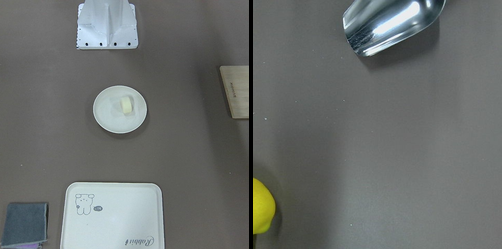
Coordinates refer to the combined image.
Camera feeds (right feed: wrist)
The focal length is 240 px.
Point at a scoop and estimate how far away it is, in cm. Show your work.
Location: (391, 23)
Edge pixels: (343, 28), (425, 28)
Size in the image = 425 - 343 = 82 px
Real size ≈ 11.3 cm
Distance from the camera = focal length * real size / size in the image = 240 * 11.3 / 82 = 33.1 cm
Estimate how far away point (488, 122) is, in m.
0.342
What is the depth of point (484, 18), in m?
0.344
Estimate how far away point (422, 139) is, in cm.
34.4
